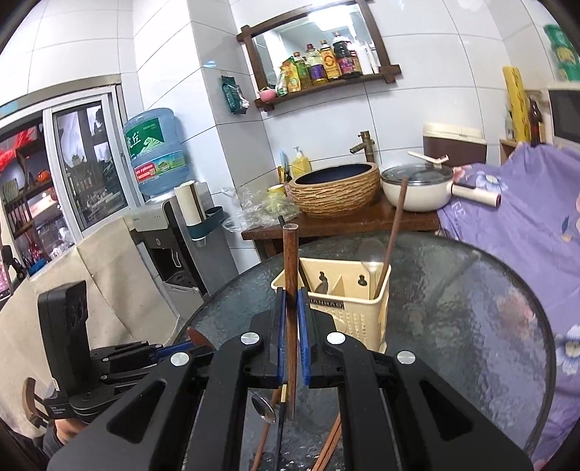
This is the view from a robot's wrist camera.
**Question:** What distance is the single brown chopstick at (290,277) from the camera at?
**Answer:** 11.9 cm

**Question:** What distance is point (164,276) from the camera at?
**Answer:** 106.6 cm

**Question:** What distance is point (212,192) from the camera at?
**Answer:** 103.4 cm

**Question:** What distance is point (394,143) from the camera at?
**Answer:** 98.0 cm

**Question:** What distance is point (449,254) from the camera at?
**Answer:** 46.2 cm

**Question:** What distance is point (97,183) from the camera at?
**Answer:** 84.3 cm

